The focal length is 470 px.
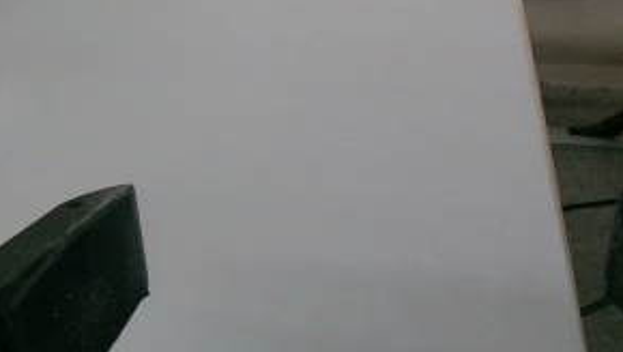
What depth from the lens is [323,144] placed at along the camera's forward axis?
22.6cm

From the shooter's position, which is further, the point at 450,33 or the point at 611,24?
the point at 611,24

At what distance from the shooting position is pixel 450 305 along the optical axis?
0.147m

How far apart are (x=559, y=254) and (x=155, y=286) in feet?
0.473

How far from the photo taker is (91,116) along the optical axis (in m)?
0.281

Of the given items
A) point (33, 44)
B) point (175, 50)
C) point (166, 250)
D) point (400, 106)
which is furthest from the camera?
point (33, 44)

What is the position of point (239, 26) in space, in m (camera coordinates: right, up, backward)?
(-0.054, 0.115, -0.366)

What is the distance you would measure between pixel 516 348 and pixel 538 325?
1.1cm

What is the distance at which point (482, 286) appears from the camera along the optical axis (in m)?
0.151

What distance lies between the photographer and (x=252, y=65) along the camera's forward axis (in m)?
0.306

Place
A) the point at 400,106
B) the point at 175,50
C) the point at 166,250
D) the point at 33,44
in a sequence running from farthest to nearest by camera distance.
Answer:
the point at 33,44 → the point at 175,50 → the point at 400,106 → the point at 166,250

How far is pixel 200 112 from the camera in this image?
0.267 meters

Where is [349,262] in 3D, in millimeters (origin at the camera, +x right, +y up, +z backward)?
(14, -31, -167)

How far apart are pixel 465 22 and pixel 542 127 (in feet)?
0.446

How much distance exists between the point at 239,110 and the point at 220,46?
9.9 centimetres

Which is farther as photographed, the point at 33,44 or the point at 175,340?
the point at 33,44

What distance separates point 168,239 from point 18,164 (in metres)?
0.115

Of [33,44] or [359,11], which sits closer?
[359,11]

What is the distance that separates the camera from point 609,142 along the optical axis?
125.6 centimetres

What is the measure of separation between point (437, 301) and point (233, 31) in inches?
10.93

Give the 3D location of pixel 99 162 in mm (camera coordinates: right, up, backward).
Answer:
(-105, 7, -241)

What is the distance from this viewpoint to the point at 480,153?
20.5 centimetres

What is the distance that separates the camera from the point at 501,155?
0.202m
